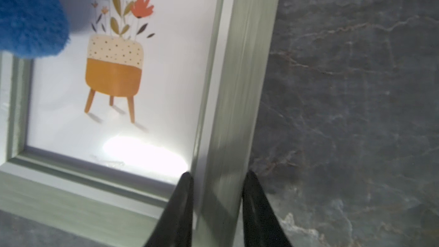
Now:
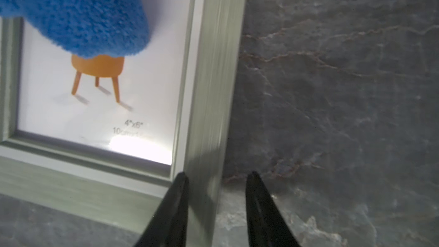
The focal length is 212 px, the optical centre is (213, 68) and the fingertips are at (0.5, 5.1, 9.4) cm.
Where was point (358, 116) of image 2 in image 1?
[331, 113]
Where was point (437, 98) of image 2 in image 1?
[405, 93]
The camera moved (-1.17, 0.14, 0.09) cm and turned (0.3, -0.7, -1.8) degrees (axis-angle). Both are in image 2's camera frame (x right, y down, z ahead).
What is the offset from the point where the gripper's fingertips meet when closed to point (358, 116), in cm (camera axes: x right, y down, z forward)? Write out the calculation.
Same point in image 1: (331, 113)
Lens distortion: small
With the camera's turn undone = (331, 113) rotated by (-0.3, 0.7, 1.8) degrees = (333, 118)
Shift in x = 333 − 358 = -25 px
Pixels from centre = 333 − 213 = 120 px
Depth = (focal length × move right − pixels from centre × move ahead) / shift = (212 × (-1.17) − 120 × 0.09) / (-25) = (-248.04 − 10.8) / (-25) = -258.84 / (-25) = 10.4 cm
Right of the camera ≈ 7.2 cm
Down from the camera ≈ 2.2 cm
Offset = (right, down, depth) − fingertips = (7.2, 2.2, 10.4) − (0.5, 5.1, 9.4) = (6.7, -2.9, 1.0) cm
Would closing now pinch that exact spot? no
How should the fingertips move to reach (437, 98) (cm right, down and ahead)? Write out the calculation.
Same point in image 1: (405, 93)
Lens distortion: small
With the camera's turn undone = (405, 93) rotated by (-0.3, 0.7, 1.8) degrees = (409, 101)
Shift in x = 409 − 437 = -28 px
Pixels from centre = 409 − 213 = 196 px
Depth = (focal length × move right − pixels from centre × move ahead) / shift = (212 × (-1.17) − 196 × 0.09) / (-28) = (-248.04 − 17.64) / (-28) = -265.68 / (-28) = 9.5 cm
Right of the camera ≈ 10.1 cm
Down from the camera ≈ 1.2 cm
Offset = (right, down, depth) − fingertips = (10.1, 1.2, 9.5) − (0.5, 5.1, 9.4) = (9.6, -3.9, 0.1) cm
Would closing now pinch that exact spot? no
